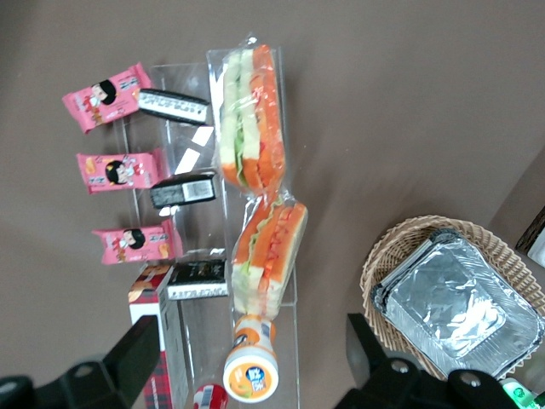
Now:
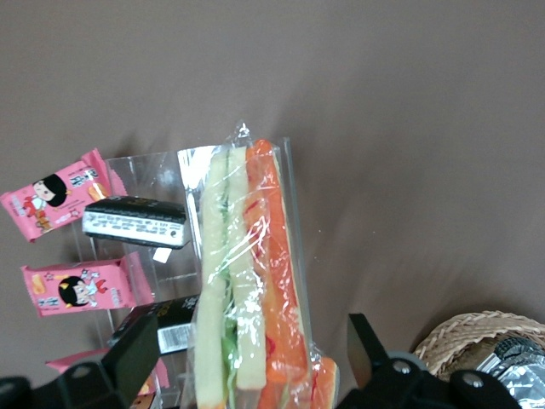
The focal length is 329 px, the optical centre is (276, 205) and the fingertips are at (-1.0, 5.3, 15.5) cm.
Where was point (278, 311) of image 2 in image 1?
[268, 129]
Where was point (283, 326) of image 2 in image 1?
[270, 137]
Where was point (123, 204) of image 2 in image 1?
[165, 91]
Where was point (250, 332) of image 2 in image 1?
[251, 136]
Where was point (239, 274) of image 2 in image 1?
[246, 112]
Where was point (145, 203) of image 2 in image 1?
[179, 93]
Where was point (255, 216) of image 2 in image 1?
[257, 84]
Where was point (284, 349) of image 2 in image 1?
[270, 147]
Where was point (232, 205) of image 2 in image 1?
[243, 77]
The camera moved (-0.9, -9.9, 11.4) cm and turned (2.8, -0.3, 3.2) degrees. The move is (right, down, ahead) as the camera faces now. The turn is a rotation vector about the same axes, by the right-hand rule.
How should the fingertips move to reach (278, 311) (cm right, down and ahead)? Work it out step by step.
Same point in image 1: (268, 129)
Lens distortion: small
Without the rotation = (268, 129) rotated by (-2.8, 0.3, -3.2) degrees = (266, 146)
Shift in y = 146 − 311 = -165 px
Pixels from centre = 146 − 205 = -59 px
Depth = (focal length × move down − pixels from centre × move ahead) / shift = (329 × (-9.9) − (-59) × 11.4) / (-165) = (-3257.1 − (-672.6)) / (-165) = -2584.5 / (-165) = 15.7 cm
Right of the camera = (x − centre x) × depth / focal length = (278 − 276) × 15.7 / 329 = 0.1 cm
Down from the camera = (y − centre y) × depth / focal length = (311 − 205) × 15.7 / 329 = 5.1 cm
Offset = (right, down, depth) − fingertips = (0.1, 5.1, 15.7) − (-1.0, 5.3, 15.5) = (1.1, -0.2, 0.2) cm
Would the fingertips close on that exact spot? yes
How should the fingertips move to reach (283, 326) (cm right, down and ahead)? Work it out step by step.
Same point in image 1: (270, 137)
Lens distortion: small
Without the rotation = (270, 137) rotated by (-2.8, 0.3, -3.2) degrees = (268, 154)
Shift in y = 154 − 326 = -172 px
Pixels from centre = 154 − 205 = -51 px
Depth = (focal length × move down − pixels from centre × move ahead) / shift = (329 × (-9.9) − (-51) × 11.4) / (-172) = (-3257.1 − (-581.4)) / (-172) = -2675.7 / (-172) = 15.6 cm
Right of the camera = (x − centre x) × depth / focal length = (283 − 276) × 15.6 / 329 = 0.3 cm
Down from the camera = (y − centre y) × depth / focal length = (326 − 205) × 15.6 / 329 = 5.7 cm
Offset = (right, down, depth) − fingertips = (0.3, 5.7, 15.6) − (-1.0, 5.3, 15.5) = (1.3, 0.4, 0.1) cm
Would the fingertips close on that exact spot? yes
